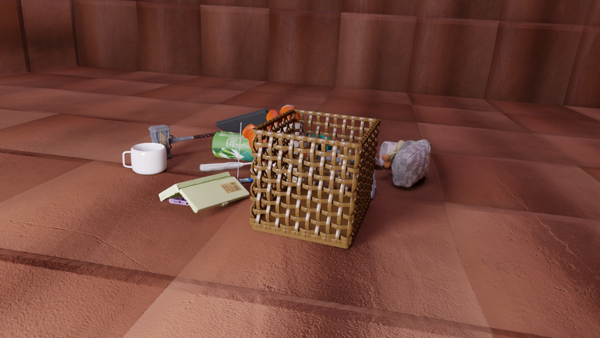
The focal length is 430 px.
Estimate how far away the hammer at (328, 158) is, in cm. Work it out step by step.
Edges: (292, 177), (374, 196)
Actual span parallel to the image plane ≈ 22.0 cm
Span in pixels = √((374 - 292)² + (196 - 177)²) = 84 px
Distance = focal length × actual span / span in pixels = 430 × 22.0 / 84 = 112.6 cm
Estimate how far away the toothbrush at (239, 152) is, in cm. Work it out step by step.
Edges: (241, 121), (237, 180)
Actual span parallel to the image plane ≈ 14.5 cm
Span in pixels = √((241 - 237)² + (180 - 121)²) = 59 px
Distance = focal length × actual span / span in pixels = 430 × 14.5 / 59 = 105.7 cm
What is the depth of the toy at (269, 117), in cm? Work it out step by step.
Edges: (243, 135), (295, 109)
Actual span parallel to the image plane ≈ 16.3 cm
Span in pixels = √((295 - 243)² + (135 - 109)²) = 58 px
Distance = focal length × actual span / span in pixels = 430 × 16.3 / 58 = 120.8 cm
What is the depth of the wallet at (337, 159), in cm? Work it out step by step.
Edges: (316, 155), (354, 163)
Actual span parallel to the image plane ≈ 11.6 cm
Span in pixels = √((354 - 316)² + (163 - 155)²) = 39 px
Distance = focal length × actual span / span in pixels = 430 × 11.6 / 39 = 127.9 cm
